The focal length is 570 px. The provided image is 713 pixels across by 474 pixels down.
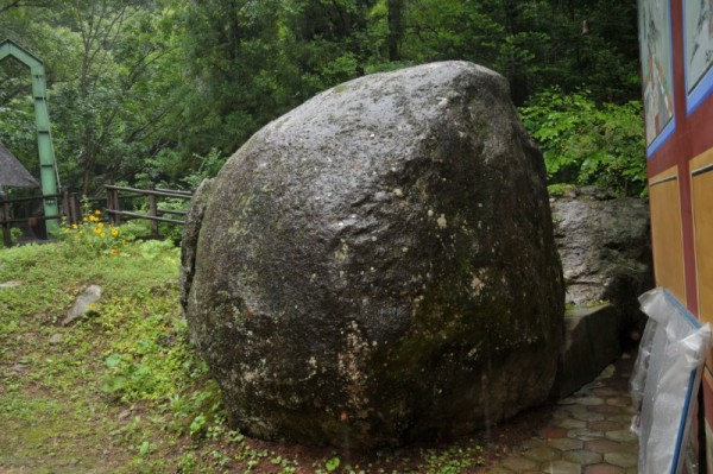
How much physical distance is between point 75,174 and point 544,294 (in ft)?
56.3

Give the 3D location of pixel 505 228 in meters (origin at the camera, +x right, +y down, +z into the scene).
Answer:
(1.00, -0.06, 3.80)

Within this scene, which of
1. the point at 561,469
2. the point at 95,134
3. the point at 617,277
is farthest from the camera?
the point at 95,134

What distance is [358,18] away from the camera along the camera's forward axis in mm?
12516

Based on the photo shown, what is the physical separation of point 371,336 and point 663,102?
300 cm

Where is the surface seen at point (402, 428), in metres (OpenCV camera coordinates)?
(0.29, 1.20, 3.56)

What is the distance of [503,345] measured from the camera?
12.3 ft

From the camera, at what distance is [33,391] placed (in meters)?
5.34

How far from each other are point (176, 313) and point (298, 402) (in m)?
3.41

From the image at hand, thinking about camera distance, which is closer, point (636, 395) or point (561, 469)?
point (561, 469)

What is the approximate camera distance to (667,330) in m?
3.40

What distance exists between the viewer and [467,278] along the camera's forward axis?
3531 millimetres

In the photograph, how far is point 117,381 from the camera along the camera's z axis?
5.19 meters

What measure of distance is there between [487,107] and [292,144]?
54.9 inches

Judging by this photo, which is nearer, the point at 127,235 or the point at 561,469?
the point at 561,469

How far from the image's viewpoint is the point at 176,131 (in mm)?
16172

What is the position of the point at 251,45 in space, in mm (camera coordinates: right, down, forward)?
(-2098, -3817, 11336)

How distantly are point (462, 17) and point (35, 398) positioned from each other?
9.39 metres

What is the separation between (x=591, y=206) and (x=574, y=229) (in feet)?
1.72

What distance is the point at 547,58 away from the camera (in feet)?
35.4

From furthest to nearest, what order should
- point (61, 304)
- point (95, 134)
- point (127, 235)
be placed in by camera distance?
point (95, 134) > point (127, 235) > point (61, 304)

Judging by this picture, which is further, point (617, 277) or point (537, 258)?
point (617, 277)

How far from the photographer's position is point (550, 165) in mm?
8883
